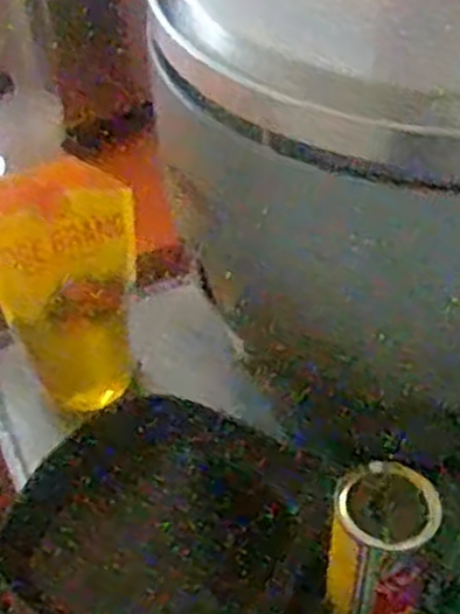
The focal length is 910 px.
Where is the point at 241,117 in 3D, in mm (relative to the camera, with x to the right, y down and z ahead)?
(7, -134, 652)

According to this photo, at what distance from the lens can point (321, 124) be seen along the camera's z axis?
660mm

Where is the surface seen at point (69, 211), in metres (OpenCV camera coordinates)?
(-0.130, -0.077, 0.735)

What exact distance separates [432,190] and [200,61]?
19.2 centimetres

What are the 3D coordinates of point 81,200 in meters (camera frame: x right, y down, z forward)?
(-0.121, -0.087, 0.733)

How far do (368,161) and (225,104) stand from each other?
11.3 cm

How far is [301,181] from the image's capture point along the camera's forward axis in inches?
26.90

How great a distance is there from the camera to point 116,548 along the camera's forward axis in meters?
0.72

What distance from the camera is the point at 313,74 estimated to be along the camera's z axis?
25.35 inches

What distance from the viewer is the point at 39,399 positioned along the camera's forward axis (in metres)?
0.82

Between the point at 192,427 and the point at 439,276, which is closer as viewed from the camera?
the point at 439,276

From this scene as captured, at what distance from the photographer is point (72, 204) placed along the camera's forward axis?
0.73 meters

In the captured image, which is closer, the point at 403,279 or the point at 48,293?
the point at 403,279

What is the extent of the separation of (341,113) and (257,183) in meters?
0.08

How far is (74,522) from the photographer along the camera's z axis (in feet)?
2.39

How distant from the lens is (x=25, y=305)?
77.2 centimetres

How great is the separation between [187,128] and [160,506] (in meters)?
0.30

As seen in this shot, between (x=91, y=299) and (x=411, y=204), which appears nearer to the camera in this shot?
(x=411, y=204)

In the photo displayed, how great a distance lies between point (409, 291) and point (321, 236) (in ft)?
0.25

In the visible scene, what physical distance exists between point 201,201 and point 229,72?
0.12 metres

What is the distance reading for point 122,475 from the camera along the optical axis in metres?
0.74
